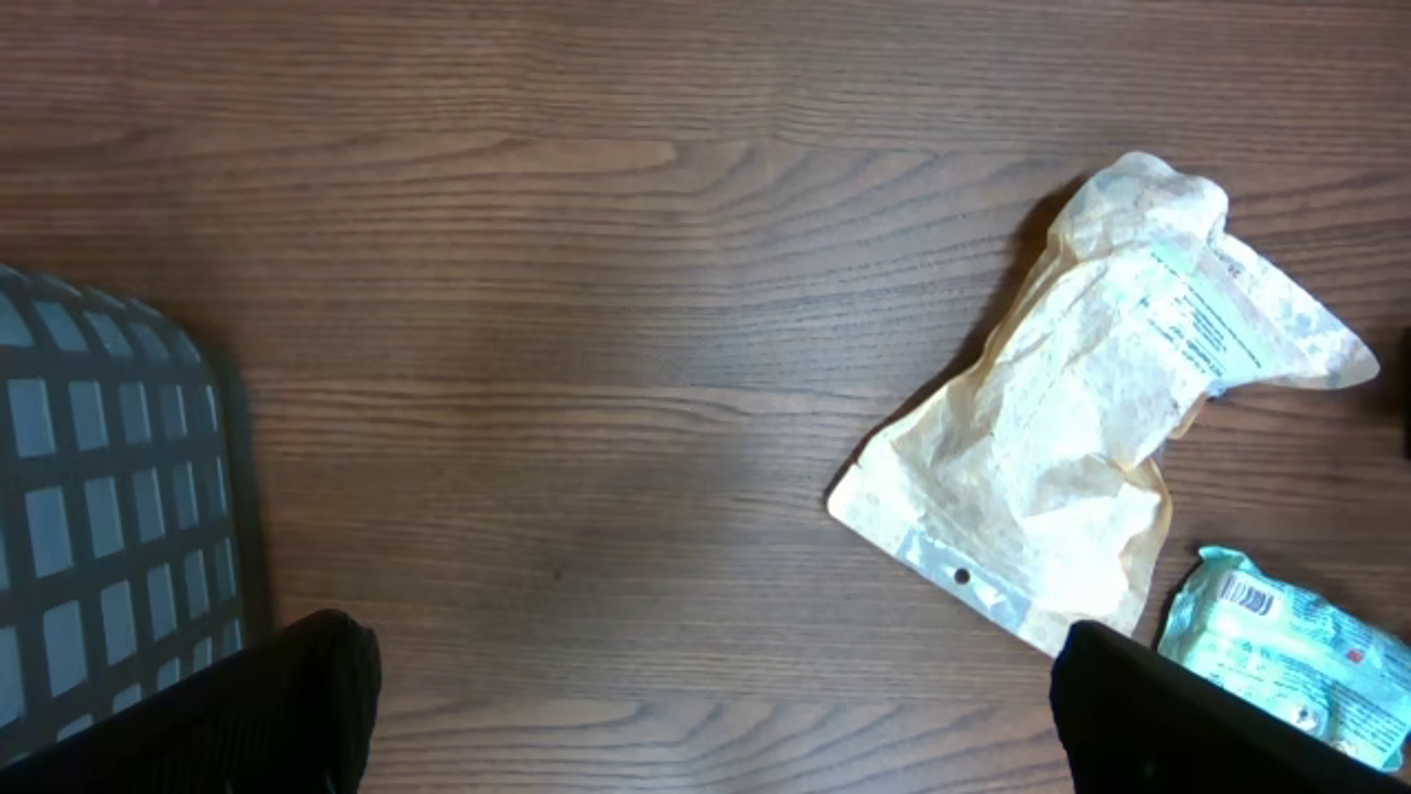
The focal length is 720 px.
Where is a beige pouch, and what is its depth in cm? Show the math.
Location: (1002, 488)
Opposite edges: (940, 585), (1255, 252)
Apparent size = √((1255 − 940)² + (585 − 252)²) = 458 px
Actual size ≈ 21.0 cm
Depth = focal length × actual size ÷ apparent size = 720 × 21.0 ÷ 458 = 33.0 cm
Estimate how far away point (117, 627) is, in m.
0.238
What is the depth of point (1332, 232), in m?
0.368
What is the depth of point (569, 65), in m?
0.357
